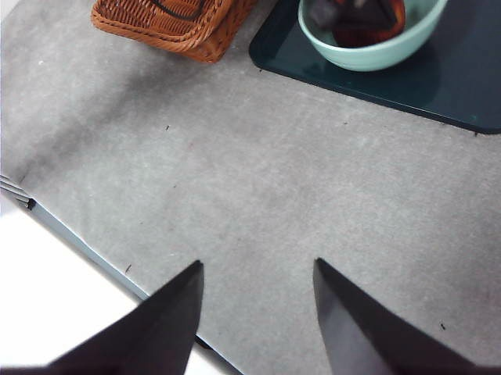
**Question:** Determine how far the end effector tips are from the bowl at 376,48. Measure in centimeters.
**Answer:** Approx. 21.6 cm.

